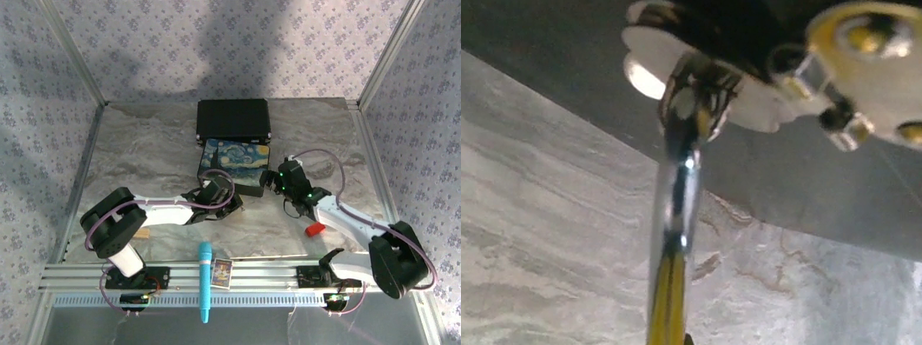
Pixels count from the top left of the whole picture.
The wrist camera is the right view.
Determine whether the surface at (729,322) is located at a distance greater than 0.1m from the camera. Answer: yes
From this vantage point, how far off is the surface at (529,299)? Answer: That's 0.103m.
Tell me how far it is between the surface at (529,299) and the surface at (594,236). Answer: Somewhere around 0.022m.
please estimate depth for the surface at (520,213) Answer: Somewhere near 0.099m.
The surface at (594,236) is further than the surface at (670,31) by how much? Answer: 0.063m behind.
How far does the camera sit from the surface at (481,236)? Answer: 0.093m from the camera.
